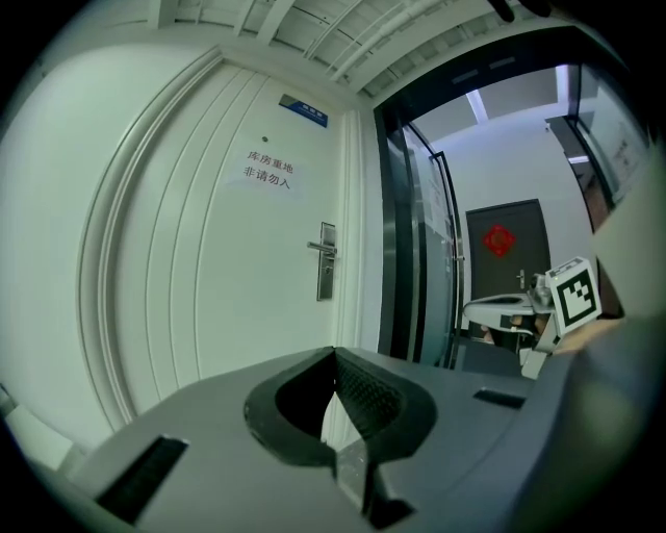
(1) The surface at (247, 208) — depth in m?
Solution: 0.51 m.
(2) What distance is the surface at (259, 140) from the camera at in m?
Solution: 0.54 m.
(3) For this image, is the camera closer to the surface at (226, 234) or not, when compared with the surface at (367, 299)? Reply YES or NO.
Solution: YES.
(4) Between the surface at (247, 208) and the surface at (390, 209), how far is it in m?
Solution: 0.79 m.
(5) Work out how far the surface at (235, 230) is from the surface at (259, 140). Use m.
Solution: 0.43 m.
